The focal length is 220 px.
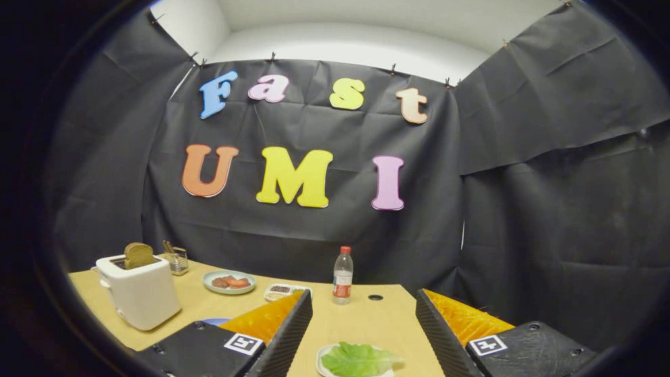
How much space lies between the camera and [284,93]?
111.1 cm

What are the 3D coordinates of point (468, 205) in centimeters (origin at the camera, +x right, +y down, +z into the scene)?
(68.0, 9.8, 96.6)

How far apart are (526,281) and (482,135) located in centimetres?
82.6

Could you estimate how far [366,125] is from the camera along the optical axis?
111.8cm

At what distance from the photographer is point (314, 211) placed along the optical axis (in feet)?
3.406

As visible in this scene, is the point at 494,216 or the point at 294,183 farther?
the point at 294,183

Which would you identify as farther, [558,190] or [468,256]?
[468,256]

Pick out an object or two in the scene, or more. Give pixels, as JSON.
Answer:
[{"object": "leafy greens", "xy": [359, 360]}]

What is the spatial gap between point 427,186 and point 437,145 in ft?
0.926

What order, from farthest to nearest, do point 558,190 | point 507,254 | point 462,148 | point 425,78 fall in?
point 425,78 → point 462,148 → point 507,254 → point 558,190

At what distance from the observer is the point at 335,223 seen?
1.029m

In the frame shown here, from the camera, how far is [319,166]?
107.6 centimetres

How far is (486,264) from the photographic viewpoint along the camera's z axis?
2.430 feet

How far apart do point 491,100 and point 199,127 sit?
1.598 meters

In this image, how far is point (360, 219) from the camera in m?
1.039

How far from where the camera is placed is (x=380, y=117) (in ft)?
3.667

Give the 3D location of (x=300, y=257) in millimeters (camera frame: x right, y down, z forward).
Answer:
(-173, 373, 988)

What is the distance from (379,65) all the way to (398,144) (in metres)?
0.683
